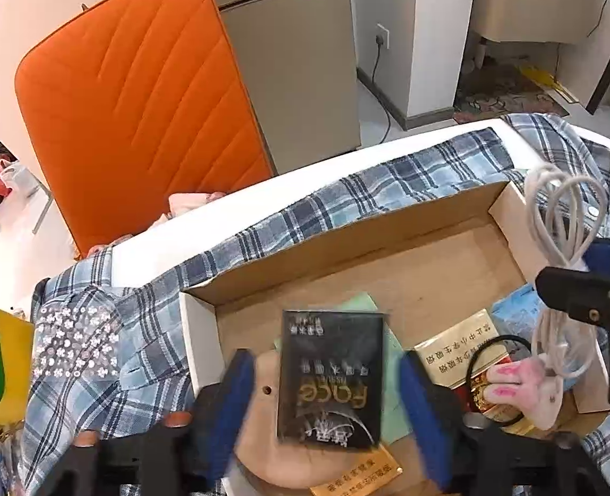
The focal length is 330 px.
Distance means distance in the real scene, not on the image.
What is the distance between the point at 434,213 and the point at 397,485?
0.181m

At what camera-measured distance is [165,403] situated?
0.646ft

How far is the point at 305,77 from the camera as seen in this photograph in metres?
0.842

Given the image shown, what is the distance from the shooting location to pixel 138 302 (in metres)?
0.240

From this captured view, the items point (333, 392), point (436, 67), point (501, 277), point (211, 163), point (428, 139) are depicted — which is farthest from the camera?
point (436, 67)

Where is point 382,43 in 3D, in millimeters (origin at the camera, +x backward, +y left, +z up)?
(-1078, -289, 813)

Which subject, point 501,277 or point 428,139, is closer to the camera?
point 501,277

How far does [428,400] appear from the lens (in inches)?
2.88

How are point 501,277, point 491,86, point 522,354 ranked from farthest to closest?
point 491,86 → point 501,277 → point 522,354

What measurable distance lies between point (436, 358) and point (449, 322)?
0.037 m

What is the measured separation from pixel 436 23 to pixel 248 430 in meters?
1.177

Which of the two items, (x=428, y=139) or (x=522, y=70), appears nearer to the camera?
(x=428, y=139)

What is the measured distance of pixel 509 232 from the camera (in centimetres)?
20.9

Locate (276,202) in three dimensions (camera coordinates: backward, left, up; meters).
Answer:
(-0.275, 0.024, 0.039)

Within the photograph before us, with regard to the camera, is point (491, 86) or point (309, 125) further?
point (491, 86)

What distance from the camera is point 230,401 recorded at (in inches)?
3.10

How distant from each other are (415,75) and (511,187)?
104.6 centimetres

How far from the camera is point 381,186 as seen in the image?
25.7cm

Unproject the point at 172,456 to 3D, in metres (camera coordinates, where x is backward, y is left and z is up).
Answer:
(-0.054, 0.029, -0.043)

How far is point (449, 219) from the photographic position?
21.7 cm

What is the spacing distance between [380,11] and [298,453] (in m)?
1.319

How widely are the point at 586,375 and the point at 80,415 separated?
363mm

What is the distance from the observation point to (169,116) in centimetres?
37.5
